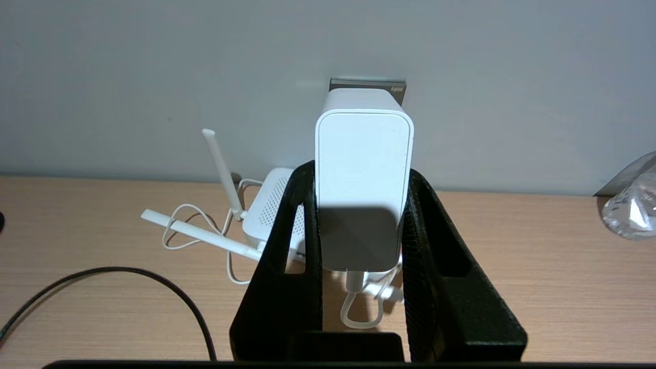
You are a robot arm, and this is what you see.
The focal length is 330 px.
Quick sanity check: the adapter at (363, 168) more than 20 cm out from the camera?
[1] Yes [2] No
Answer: 2
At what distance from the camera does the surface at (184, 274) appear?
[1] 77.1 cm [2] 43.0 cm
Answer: 2
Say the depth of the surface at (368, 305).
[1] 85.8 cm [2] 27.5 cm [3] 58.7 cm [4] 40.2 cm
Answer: 4
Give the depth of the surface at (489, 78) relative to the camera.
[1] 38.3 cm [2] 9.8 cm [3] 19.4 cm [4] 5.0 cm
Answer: 1
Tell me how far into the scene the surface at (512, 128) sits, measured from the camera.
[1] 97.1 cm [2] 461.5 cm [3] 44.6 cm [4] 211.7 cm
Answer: 3
